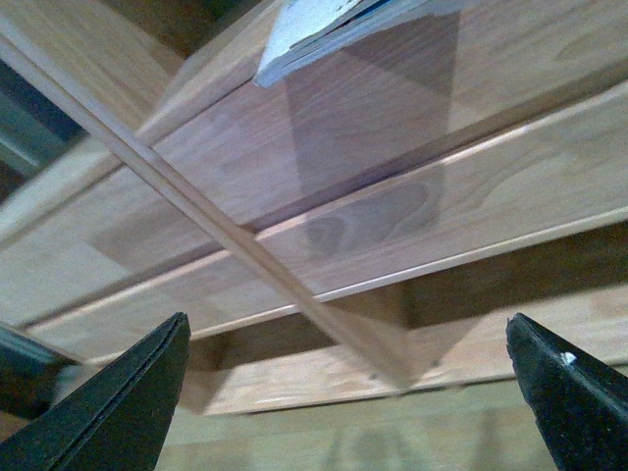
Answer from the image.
Operator: I need to line up with the drawers at pixel 392,118. How far sideways (centimeters)?
Robot: For the drawers at pixel 392,118: 5.8 centimetres right.
Operator: How far left/right, up/down and in/out from the fingertips is the overhanging paperback at pixel 324,29 (centimeters)?
Robot: The fingertips need to go 0.3 centimetres left, 6.3 centimetres up and 14.4 centimetres forward.
Operator: How much does the wrist need to advance for the fingertips to be even with the drawers at pixel 392,118 (centimeters)?
Robot: About 26.5 centimetres along the axis.
